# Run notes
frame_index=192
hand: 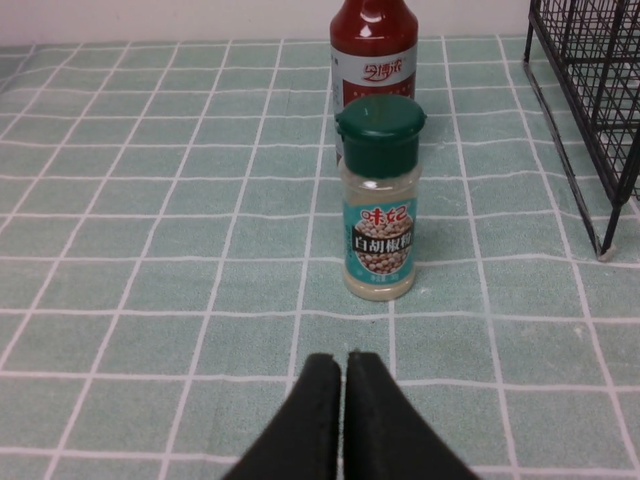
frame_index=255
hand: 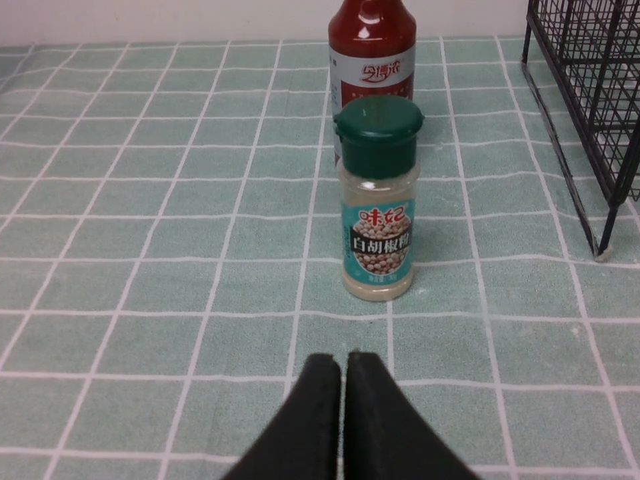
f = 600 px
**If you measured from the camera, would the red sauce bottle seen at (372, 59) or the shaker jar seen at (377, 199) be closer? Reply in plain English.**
the shaker jar

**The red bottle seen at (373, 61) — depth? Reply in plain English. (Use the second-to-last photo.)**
33.4cm.

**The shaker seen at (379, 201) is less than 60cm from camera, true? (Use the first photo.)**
Yes

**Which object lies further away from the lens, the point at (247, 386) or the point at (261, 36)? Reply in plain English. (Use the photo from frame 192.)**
The point at (261, 36), it's more distant.

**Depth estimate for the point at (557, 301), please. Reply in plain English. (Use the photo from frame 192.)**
I'd say 30.4cm.

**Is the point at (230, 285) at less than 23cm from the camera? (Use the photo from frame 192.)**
No

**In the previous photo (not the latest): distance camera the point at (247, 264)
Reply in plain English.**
Maybe 33.9cm.

